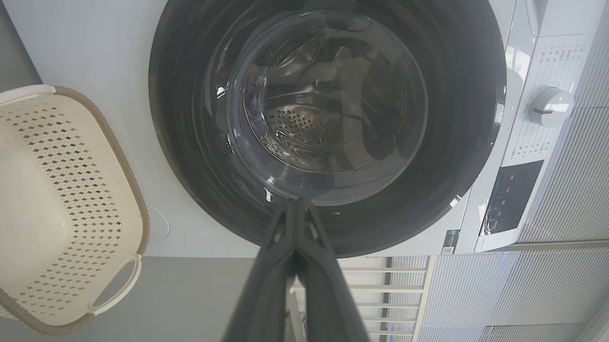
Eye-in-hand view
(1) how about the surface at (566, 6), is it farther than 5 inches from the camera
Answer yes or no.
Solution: yes
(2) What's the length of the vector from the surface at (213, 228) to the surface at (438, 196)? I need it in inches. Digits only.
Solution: 15.6
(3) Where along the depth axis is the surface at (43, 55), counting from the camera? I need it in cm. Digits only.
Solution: 36.5
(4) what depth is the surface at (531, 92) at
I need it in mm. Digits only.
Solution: 352
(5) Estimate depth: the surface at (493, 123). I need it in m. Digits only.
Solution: 0.324
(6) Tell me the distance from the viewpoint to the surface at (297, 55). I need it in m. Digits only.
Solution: 0.369
